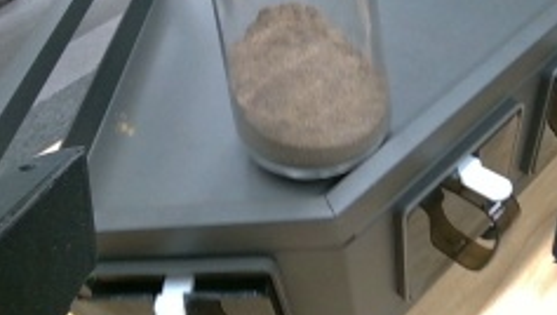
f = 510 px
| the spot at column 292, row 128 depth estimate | 175 millimetres |
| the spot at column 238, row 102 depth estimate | 182 millimetres |
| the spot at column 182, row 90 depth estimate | 246 millimetres |
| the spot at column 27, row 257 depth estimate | 70 millimetres |
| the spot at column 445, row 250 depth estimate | 231 millimetres |
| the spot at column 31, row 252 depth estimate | 71 millimetres |
